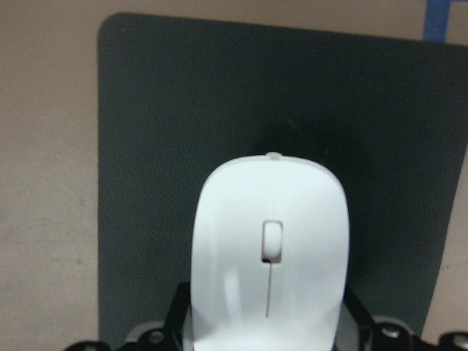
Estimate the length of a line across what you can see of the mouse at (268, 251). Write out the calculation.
Real size ≈ 6.3 cm
Edge pixels: (191, 251), (348, 251)
Apparent size = 348 − 191 = 157 px
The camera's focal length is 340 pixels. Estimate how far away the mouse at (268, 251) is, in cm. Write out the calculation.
Depth = focal length × real size / apparent size = 340 × 6.3 / 157 = 13.6 cm
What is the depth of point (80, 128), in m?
0.154
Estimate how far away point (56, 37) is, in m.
0.145
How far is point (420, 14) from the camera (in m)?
0.144
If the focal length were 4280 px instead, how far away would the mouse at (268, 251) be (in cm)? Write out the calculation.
Depth = focal length × real size / apparent size = 4280 × 6.3 / 157 = 171.7 cm
